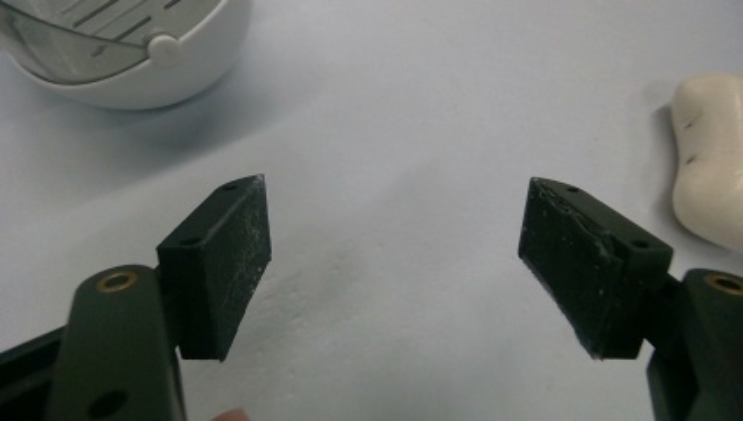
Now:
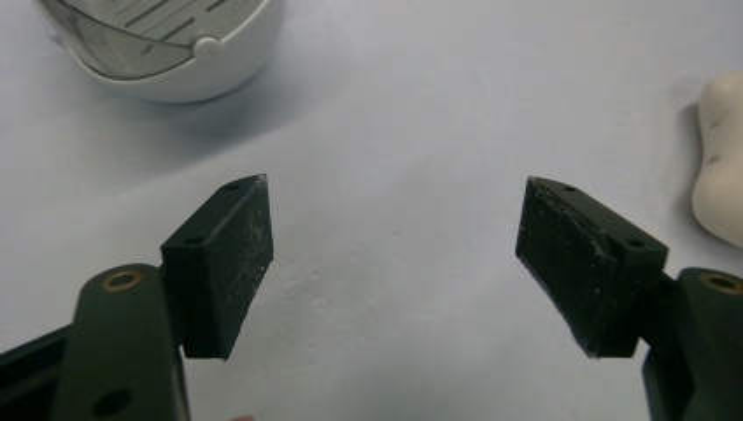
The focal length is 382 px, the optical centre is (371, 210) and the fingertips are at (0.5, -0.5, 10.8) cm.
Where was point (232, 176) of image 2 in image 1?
[205, 186]
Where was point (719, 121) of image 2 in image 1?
[693, 122]
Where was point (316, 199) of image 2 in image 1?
[292, 210]
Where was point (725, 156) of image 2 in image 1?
[702, 156]
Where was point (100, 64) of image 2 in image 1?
[43, 67]
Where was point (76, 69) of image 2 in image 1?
[15, 74]
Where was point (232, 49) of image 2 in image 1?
[191, 49]
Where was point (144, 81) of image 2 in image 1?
[94, 85]
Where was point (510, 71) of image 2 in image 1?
[488, 74]
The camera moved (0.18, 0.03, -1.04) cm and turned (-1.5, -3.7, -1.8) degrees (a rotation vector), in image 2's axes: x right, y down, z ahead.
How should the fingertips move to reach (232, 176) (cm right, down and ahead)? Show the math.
Match in image 1: (205, 186)
Lens distortion: small
Without the rotation = (205, 186) rotated by (1.5, 3.7, 1.8) degrees = (234, 172)
Shift in y = 172 - 176 = -4 px, too small to triangulate
Estimated depth ≈ 16.4 cm
Right of the camera = (x - centre x) × depth / focal length = (232 - 371) × 16.4 / 382 = -6.0 cm
Down from the camera = (y - centre y) × depth / focal length = (176 - 210) × 16.4 / 382 = -1.5 cm
From the fingertips = (right, down, depth) - fingertips = (-6.0, -1.5, 16.4) - (0.5, -0.5, 10.8) = (-6.5, -1.0, 5.6) cm
Between the fingers? no
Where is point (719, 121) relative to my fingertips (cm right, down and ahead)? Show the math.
Match in image 1: (693, 122)
Lens distortion: small
Without the rotation = (693, 122) rotated by (1.5, 3.7, 1.8) degrees = (743, 117)
Shift in x = 743 - 719 = 24 px
Pixels from centre = 743 - 371 = 372 px
Depth = (focal length × move right - pixels from centre × move ahead) / shift = (382 × 0.18 - 372 × (-1.04)) / 24 = (68.76 - (-386.88)) / 24 = 455.64 / 24 = 19.0 cm
Right of the camera ≈ 17.5 cm
Down from the camera ≈ -4.5 cm
From the fingertips = (right, down, depth) - fingertips = (17.5, -4.5, 19.0) - (0.5, -0.5, 10.8) = (17.0, -4.0, 8.2) cm
Between the fingers? no
